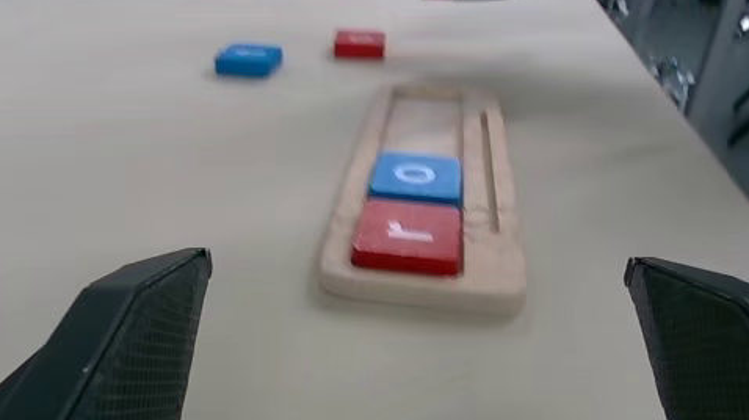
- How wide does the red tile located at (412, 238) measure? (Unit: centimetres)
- 3.0 cm.
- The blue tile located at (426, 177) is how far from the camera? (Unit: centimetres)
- 20.2 cm.
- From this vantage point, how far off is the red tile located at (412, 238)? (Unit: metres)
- 0.172 m.
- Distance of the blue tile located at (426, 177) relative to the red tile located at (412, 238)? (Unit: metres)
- 0.037 m.
